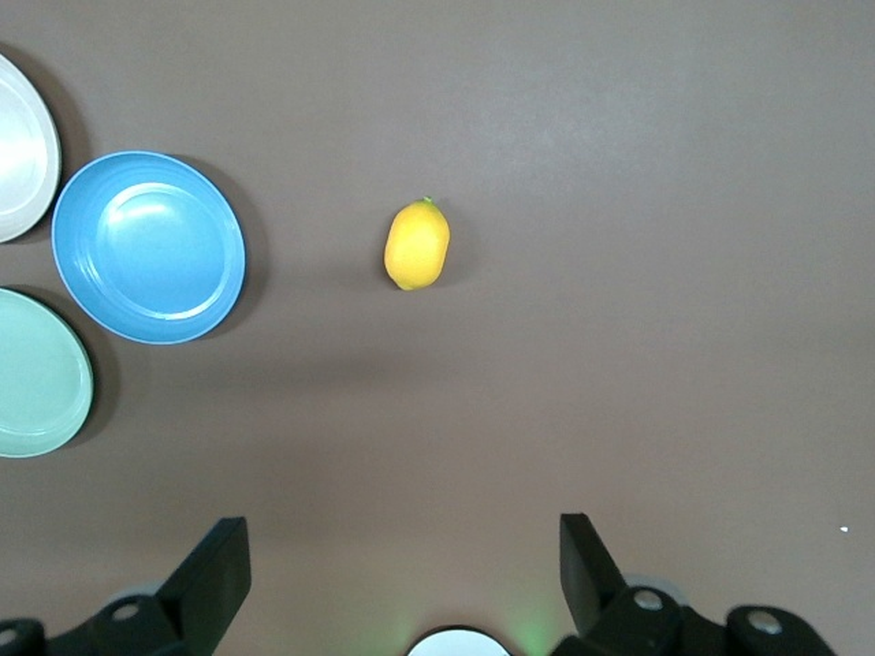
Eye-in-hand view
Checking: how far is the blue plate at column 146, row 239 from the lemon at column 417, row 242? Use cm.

Approximately 29.3 centimetres.

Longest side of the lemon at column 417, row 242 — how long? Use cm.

Approximately 9.5 centimetres.

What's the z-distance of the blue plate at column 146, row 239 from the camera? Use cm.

Approximately 55.3 centimetres.

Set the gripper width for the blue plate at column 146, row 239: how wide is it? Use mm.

Approximately 196 millimetres.

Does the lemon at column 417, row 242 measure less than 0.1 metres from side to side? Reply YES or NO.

YES.

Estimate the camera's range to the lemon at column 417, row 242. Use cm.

Approximately 49.9 centimetres.

